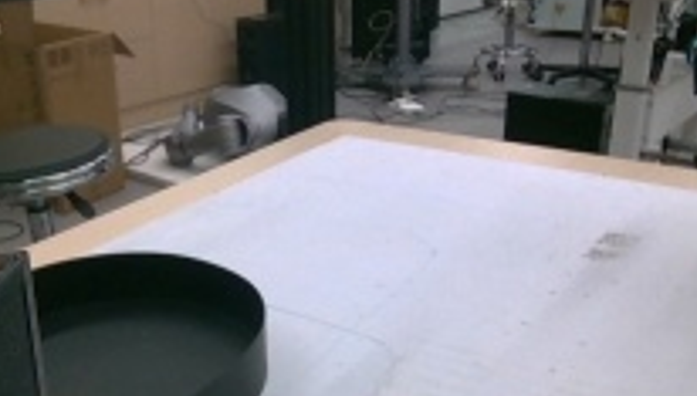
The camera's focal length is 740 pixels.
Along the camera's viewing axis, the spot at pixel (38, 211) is 1.403m out.
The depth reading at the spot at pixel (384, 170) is 0.637m.
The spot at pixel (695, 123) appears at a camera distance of 2.714m.
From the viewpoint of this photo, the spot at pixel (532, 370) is 0.353m away.
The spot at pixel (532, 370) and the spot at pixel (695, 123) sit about 2.653m from each other.
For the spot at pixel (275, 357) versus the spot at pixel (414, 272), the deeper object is the spot at pixel (414, 272).
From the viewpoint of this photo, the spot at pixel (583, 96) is 2.252m away.
